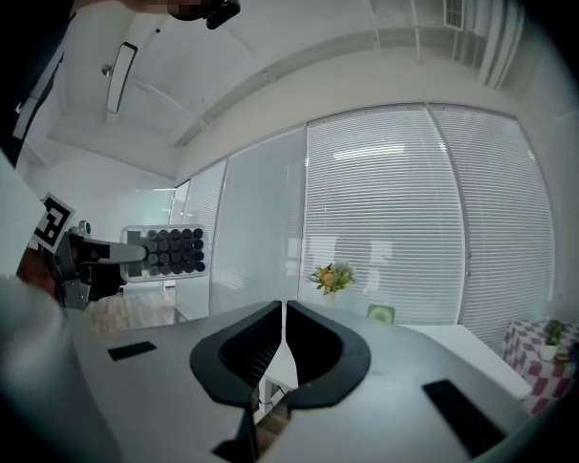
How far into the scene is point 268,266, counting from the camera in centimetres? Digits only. 111.2
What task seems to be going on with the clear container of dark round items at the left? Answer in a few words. A gripper is holding it up
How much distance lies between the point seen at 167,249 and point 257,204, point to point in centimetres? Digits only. 108.1
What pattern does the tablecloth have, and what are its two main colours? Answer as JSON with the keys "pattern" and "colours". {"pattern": "checkered", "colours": ["red", "white"]}
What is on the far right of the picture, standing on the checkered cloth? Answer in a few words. A small potted plant
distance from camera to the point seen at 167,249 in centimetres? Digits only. 20.5
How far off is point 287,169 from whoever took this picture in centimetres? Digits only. 114.4
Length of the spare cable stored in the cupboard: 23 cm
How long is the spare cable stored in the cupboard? The spare cable stored in the cupboard is 23 cm long.
